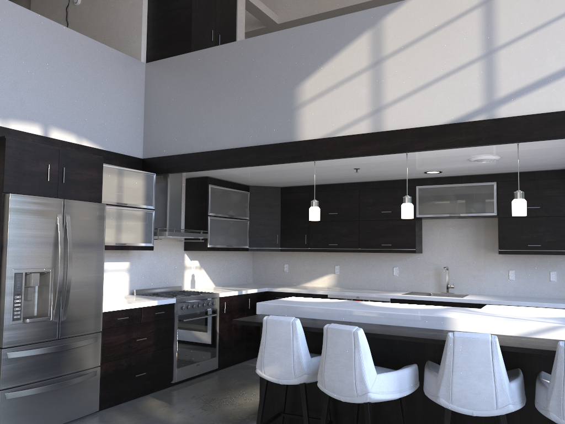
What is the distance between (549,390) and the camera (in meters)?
2.52

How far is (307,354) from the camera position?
3219mm

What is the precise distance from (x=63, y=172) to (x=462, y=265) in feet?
14.9

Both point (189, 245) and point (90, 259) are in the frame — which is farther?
point (189, 245)

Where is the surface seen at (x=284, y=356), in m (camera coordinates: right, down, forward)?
(0.02, 0.90, 3.20)

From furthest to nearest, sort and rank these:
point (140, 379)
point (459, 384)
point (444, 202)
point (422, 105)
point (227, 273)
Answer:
point (227, 273) > point (444, 202) > point (140, 379) > point (422, 105) > point (459, 384)

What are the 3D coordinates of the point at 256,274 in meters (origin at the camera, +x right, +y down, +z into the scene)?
(-0.39, 0.83, 7.41)

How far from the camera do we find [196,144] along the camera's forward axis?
5.14 m

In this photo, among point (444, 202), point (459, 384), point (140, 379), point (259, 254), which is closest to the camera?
point (459, 384)

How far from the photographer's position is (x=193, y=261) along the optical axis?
625 centimetres

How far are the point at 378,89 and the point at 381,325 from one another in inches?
79.0

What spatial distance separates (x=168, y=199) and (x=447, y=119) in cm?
308

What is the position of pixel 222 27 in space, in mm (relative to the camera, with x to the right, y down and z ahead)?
(-713, -2283, 5830)

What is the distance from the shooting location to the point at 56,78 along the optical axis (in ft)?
15.0

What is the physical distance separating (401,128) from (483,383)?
2.18 meters

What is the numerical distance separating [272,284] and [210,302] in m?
1.86

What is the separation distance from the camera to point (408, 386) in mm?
2926

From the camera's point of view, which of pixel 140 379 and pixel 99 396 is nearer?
pixel 99 396

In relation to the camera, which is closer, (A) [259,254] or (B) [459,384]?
(B) [459,384]

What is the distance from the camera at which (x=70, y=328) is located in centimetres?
387

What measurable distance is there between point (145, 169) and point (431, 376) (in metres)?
3.81

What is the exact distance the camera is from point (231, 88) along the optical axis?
195 inches

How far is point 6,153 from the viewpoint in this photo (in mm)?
3523
